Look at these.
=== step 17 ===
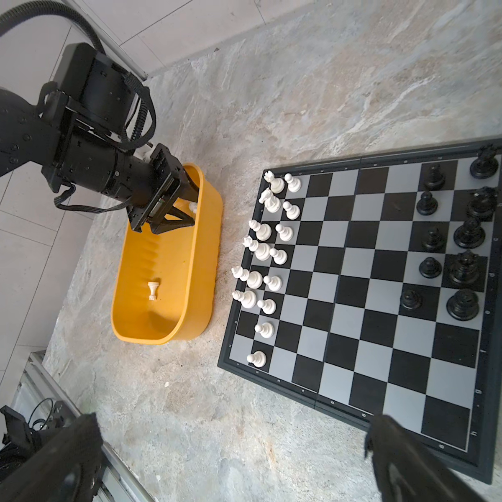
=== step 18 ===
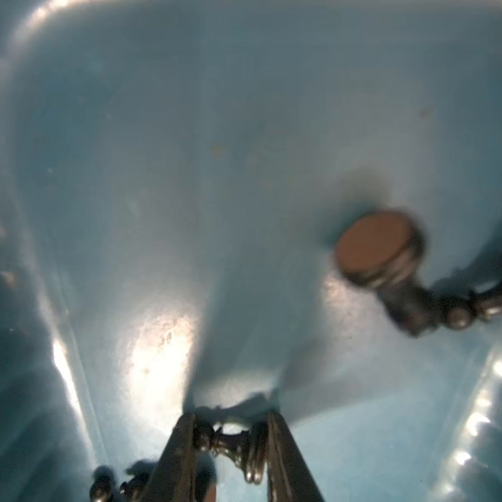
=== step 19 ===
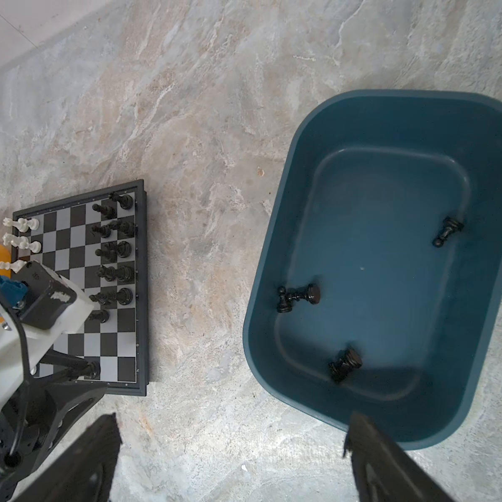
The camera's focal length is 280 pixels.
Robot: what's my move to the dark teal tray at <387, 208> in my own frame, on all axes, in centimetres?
15.4 cm right, then 1.5 cm up, then 20.4 cm forward

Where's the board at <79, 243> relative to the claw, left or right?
Left

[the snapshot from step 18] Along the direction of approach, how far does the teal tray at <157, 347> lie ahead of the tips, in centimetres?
0.7 cm

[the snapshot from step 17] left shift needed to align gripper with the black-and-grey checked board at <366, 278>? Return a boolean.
False

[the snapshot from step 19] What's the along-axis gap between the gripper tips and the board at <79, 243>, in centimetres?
30.3 cm

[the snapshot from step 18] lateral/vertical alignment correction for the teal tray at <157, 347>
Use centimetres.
2.2 cm left, then 2.8 cm up

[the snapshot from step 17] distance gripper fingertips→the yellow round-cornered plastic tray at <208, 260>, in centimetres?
30.7 cm

